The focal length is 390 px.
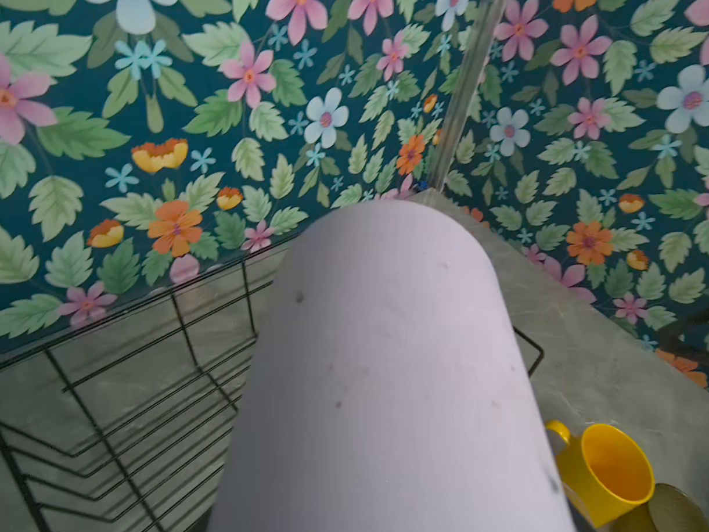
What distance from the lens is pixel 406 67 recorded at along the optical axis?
27.30 inches

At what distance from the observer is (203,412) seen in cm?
46.4

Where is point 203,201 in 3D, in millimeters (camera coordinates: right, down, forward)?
(-206, -82, 575)

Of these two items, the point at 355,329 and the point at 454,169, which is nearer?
the point at 355,329

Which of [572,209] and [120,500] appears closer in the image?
[120,500]

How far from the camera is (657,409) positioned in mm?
556

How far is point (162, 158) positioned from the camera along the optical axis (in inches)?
19.96

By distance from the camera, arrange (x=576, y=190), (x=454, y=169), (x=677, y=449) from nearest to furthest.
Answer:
(x=677, y=449) → (x=576, y=190) → (x=454, y=169)

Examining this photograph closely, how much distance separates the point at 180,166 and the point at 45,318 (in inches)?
9.27

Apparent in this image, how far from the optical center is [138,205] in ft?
1.699

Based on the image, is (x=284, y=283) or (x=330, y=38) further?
(x=330, y=38)

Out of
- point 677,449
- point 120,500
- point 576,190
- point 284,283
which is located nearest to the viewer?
point 284,283

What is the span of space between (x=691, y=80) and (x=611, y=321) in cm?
38.5

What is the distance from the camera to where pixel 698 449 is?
1.687 feet

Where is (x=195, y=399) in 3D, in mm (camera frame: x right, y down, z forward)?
(-184, 148, 474)

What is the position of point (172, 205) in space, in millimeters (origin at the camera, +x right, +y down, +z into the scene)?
(-236, -73, 548)

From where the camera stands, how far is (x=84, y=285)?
0.526 meters

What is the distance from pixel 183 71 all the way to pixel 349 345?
1.597ft

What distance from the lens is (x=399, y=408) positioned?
0.206ft

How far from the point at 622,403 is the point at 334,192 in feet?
1.944

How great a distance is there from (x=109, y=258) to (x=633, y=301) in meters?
0.873

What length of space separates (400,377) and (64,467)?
0.479 metres

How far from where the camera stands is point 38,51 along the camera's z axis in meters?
0.384
